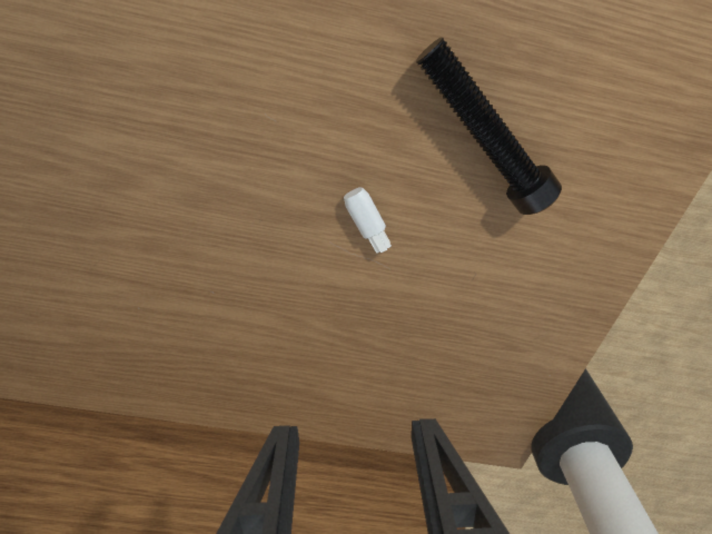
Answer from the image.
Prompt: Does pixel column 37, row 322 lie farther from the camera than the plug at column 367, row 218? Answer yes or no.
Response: yes

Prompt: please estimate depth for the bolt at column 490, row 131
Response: 0.266 m

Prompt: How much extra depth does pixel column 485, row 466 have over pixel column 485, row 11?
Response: 1.264 m

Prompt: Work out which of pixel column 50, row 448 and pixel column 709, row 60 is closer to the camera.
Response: pixel column 709, row 60

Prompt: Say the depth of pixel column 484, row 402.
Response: 0.415 m

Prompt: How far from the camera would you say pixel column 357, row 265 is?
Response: 0.339 m

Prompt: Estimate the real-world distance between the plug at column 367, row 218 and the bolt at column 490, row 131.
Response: 0.095 m

